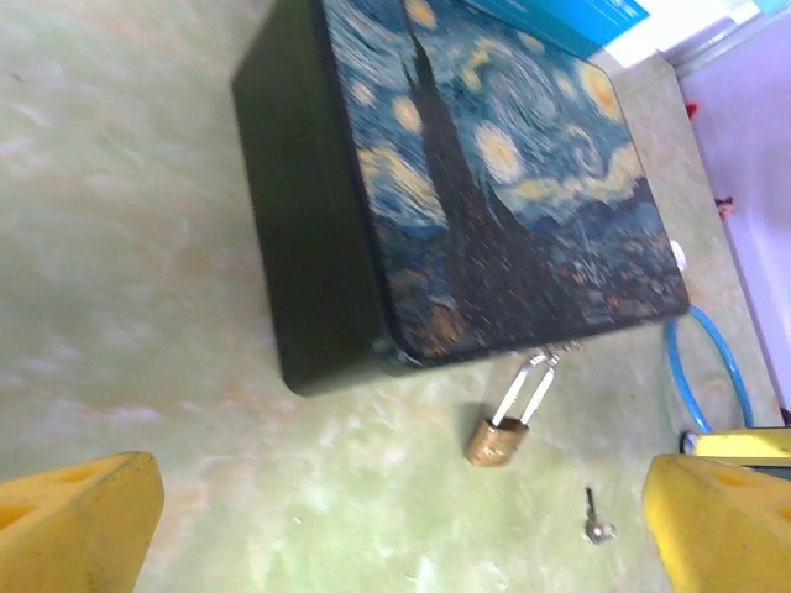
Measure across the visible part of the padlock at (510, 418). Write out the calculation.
True size ≈ 7.3 cm
Edge pixels: (479, 465), (553, 354)
Size in the image = √((553 - 479)² + (465 - 354)²) = 133 px
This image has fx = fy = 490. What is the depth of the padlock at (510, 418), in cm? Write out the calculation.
Depth = focal length × true size / size in the image = 490 × 7.3 / 133 = 26.9 cm
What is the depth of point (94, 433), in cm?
17.1
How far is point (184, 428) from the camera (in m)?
0.189
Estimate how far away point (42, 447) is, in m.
0.161
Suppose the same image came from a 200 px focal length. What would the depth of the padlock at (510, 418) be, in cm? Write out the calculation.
Depth = focal length × true size / size in the image = 200 × 7.3 / 133 = 11.0 cm
